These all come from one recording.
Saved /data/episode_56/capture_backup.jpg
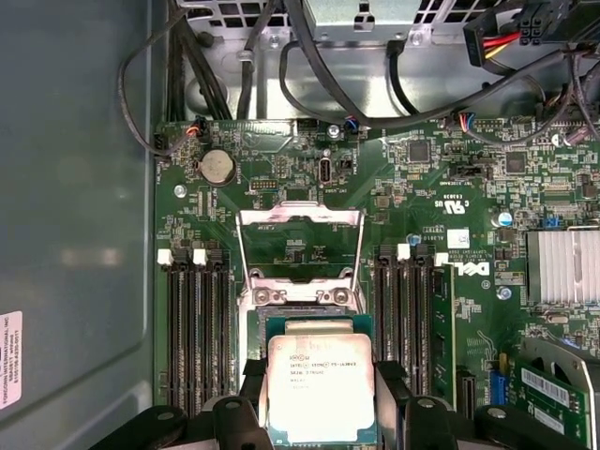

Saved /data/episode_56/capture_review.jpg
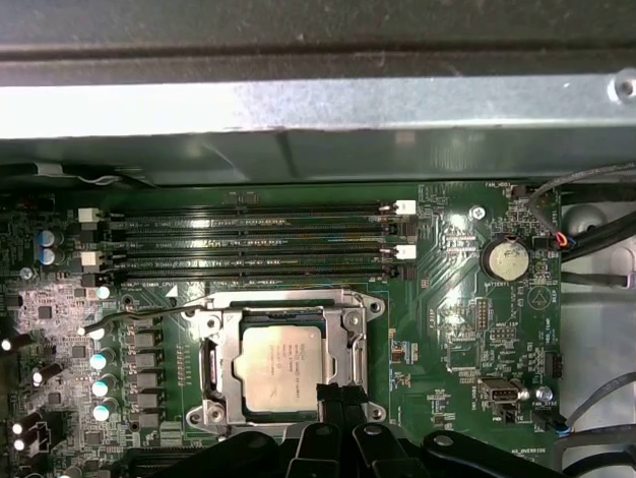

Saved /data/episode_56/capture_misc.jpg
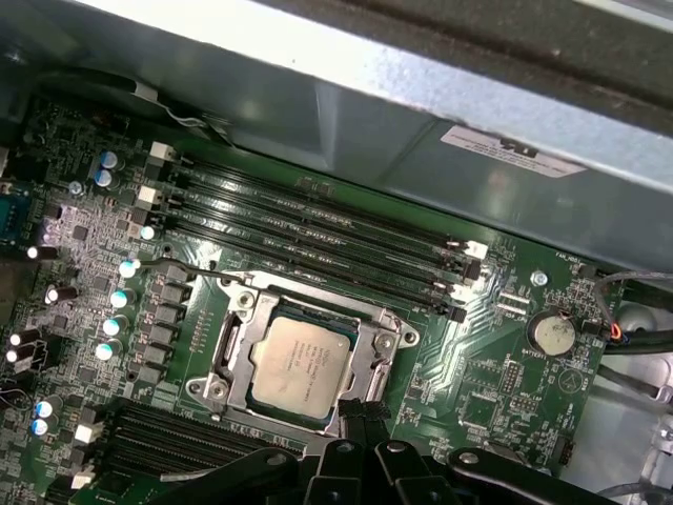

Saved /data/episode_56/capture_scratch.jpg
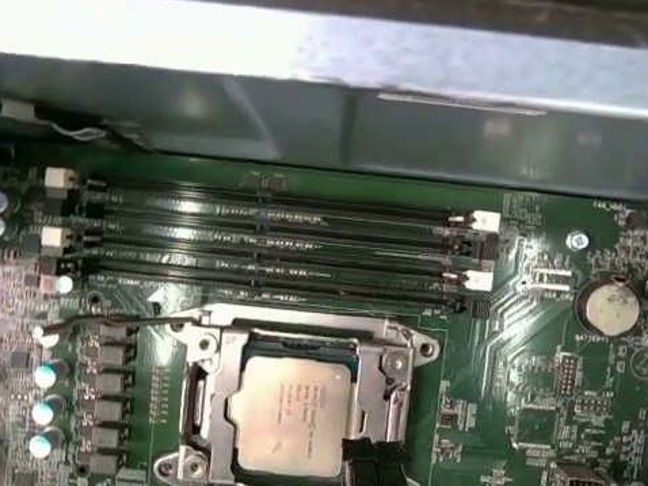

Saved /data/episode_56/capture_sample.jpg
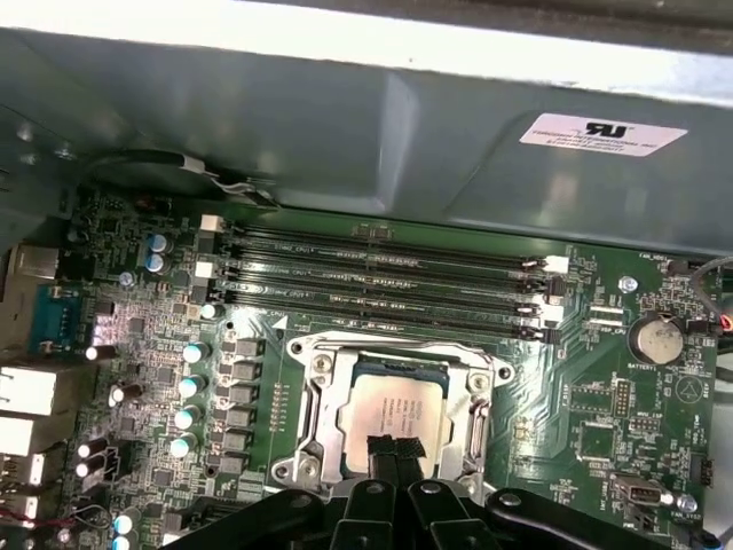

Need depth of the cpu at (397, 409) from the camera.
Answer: roughly 196 millimeters
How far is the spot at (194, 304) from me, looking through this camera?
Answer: roughly 205 millimeters
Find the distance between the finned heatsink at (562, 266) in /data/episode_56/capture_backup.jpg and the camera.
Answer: roughly 208 millimeters
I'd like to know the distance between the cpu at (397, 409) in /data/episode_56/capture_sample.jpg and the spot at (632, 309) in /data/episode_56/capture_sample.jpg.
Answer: roughly 117 millimeters
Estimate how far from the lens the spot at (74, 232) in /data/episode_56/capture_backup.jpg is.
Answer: roughly 156 millimeters
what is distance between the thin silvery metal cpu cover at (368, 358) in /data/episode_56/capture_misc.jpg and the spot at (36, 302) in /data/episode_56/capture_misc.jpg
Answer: roughly 165 millimeters
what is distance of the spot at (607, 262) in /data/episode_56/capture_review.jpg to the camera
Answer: roughly 222 millimeters
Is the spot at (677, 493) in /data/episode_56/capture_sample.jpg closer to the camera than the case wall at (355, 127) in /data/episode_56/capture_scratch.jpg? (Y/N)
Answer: N
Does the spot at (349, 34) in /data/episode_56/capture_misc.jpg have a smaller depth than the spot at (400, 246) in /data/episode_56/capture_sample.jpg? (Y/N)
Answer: Y
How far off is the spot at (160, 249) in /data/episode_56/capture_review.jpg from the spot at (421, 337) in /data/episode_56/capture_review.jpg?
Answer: roughly 140 millimeters
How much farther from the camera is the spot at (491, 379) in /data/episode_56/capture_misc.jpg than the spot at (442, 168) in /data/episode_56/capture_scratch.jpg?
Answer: 33 millimeters
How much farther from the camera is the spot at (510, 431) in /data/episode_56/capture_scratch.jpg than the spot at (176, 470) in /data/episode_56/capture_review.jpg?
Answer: 110 millimeters
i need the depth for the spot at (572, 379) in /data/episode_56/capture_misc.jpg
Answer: roughly 208 millimeters
